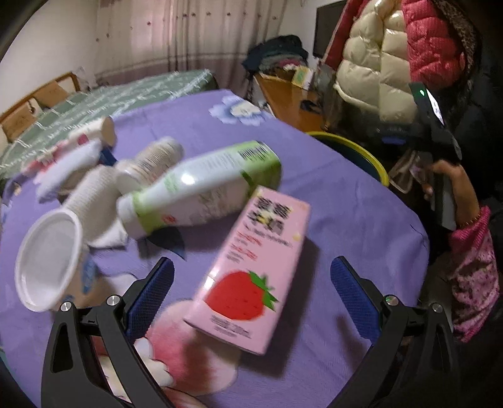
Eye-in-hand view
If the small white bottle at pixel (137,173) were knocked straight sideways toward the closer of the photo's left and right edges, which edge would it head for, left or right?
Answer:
left
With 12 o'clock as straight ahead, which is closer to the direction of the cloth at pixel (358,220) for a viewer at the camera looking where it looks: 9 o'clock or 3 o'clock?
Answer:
3 o'clock
